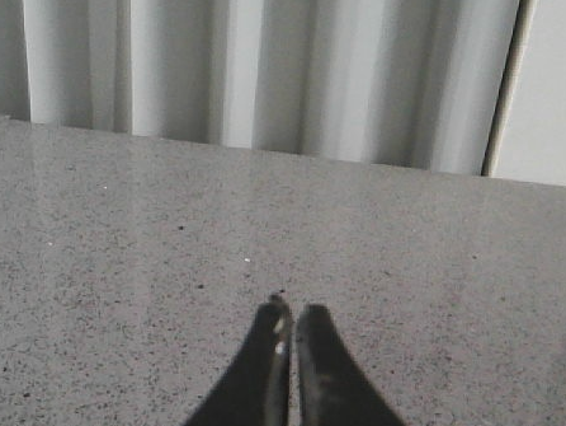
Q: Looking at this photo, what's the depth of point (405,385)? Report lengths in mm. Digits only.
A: 382
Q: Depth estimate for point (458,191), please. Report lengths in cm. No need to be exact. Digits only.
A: 66
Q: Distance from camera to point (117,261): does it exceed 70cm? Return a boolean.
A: false
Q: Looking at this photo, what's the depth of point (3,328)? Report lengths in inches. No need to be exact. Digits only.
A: 16
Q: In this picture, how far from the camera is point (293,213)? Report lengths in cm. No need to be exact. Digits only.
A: 58
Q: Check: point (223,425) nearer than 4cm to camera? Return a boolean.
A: false
